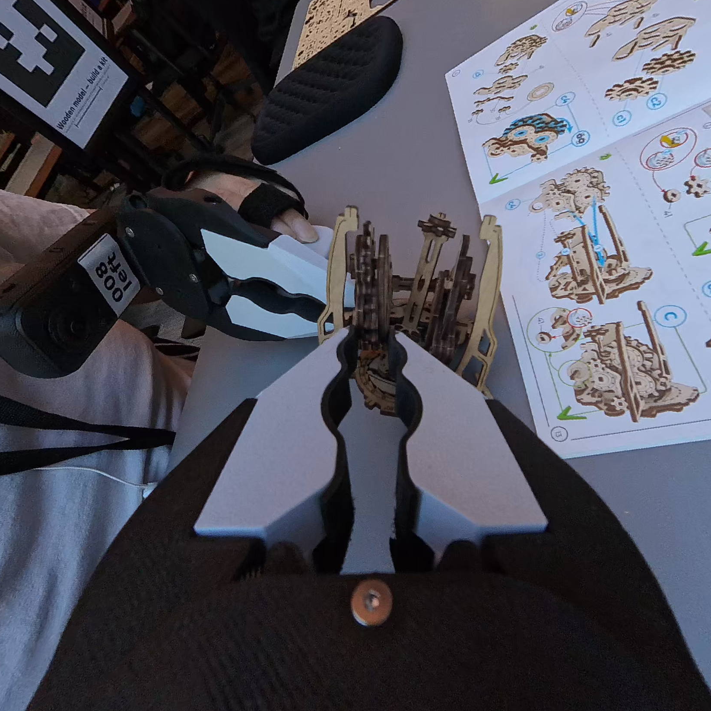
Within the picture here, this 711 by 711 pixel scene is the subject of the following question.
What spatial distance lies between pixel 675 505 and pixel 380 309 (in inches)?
4.92

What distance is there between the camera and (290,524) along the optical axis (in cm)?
6.6

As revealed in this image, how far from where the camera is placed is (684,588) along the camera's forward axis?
10.5cm

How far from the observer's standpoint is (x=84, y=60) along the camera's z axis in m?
0.73

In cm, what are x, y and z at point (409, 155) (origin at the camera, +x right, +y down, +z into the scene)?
(4.2, -15.3, 26.7)

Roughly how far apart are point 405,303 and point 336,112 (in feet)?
0.89

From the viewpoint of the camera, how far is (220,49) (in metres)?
2.23

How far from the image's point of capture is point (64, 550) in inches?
9.15

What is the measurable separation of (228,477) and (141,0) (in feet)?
9.14

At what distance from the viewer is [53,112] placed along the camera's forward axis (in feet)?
2.30

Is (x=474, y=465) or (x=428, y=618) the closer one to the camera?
(x=428, y=618)

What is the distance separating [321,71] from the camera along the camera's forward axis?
369mm

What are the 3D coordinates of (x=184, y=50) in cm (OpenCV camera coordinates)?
(-98.0, -175.7, 210.3)

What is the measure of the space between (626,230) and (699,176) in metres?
0.04

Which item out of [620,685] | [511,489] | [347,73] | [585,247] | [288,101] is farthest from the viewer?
[288,101]

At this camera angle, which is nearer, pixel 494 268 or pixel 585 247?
pixel 494 268

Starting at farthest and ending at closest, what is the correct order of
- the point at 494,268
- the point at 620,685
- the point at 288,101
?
the point at 288,101
the point at 494,268
the point at 620,685

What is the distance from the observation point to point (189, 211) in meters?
0.18

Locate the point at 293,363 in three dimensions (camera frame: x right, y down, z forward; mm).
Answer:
(-43, 6, 251)

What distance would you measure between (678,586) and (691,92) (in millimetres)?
220

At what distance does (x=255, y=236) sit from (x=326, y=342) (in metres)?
0.09

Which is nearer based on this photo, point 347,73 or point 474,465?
point 474,465

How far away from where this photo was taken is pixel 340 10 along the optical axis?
0.45 meters
